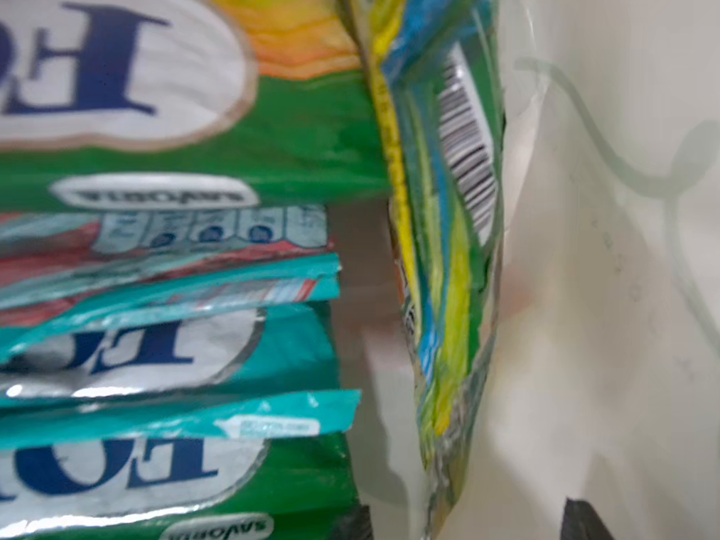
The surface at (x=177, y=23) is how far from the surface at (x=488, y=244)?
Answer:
It's about 2.8 in.
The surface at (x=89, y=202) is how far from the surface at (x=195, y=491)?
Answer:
It's about 3.0 in.
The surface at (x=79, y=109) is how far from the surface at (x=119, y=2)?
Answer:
It's about 0.8 in.
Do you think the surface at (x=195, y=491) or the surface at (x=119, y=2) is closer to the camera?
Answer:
Looks like the surface at (x=119, y=2).
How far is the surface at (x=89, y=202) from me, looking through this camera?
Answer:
It's about 3.4 in away.
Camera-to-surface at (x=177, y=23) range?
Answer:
Roughly 3.6 in from the viewpoint.
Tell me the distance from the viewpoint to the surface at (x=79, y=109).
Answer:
Somewhere near 3.4 in.
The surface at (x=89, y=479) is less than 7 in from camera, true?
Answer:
yep
